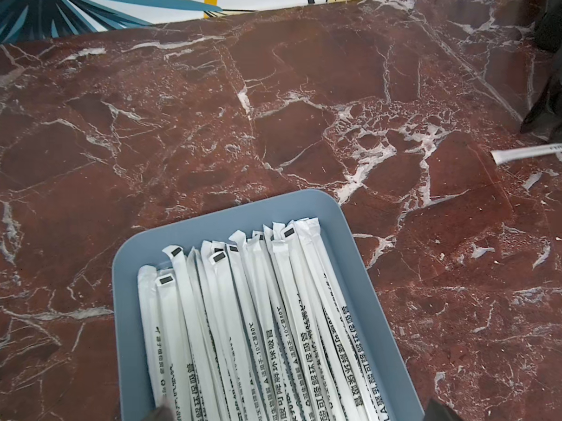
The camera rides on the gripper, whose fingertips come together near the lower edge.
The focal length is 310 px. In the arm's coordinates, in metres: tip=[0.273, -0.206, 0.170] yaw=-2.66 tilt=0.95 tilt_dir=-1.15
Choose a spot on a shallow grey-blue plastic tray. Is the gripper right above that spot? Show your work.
Shallow grey-blue plastic tray: at (307, 203)
Spot straight below the gripper: (283, 417)
Error right in the image ≈ 0.018 m
Error up in the image ≈ 0.158 m
Image right, in the arm's axes = (cos(yaw), sin(yaw)) = (cos(-2.66), sin(-2.66)) = (-0.886, -0.463)
Image up, in the arm's axes = (-sin(yaw), cos(yaw)) = (0.463, -0.886)
Move = error right × image right + error up × image up = 0.018 × (-0.886, -0.463) + 0.158 × (0.463, -0.886) = (0.057, -0.148) m
Goal = tip + move = (0.273, -0.206) + (0.057, -0.148) = (0.330, -0.354) m
Distance to move = √(0.057² + (-0.148)²) = 0.159 m
Lined up (within 0.02 m)? 0.159 ≥ 0.02, so no
